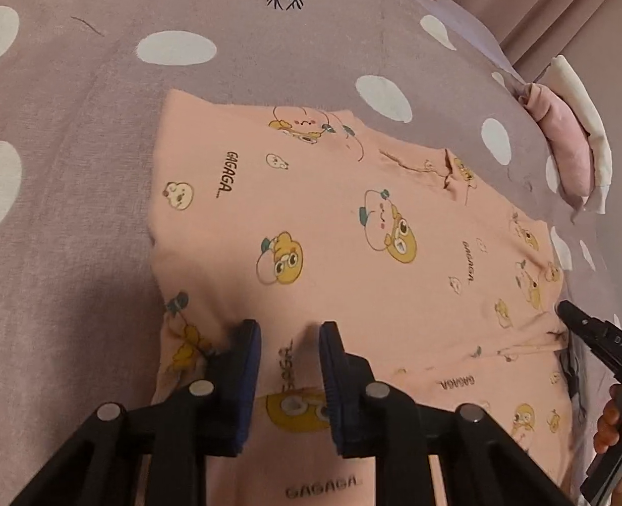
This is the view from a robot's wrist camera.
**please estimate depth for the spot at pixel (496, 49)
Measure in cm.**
70.8 centimeters or so.

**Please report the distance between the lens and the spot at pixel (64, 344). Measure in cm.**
About 8.9 centimeters from the camera.

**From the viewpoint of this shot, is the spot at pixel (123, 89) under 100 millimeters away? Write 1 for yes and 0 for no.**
0

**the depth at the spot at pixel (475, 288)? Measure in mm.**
Depth: 198 millimeters.

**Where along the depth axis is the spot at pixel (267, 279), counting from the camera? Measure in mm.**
I'd say 126 millimeters.

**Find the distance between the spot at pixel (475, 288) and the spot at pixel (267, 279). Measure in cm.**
15.5 centimeters

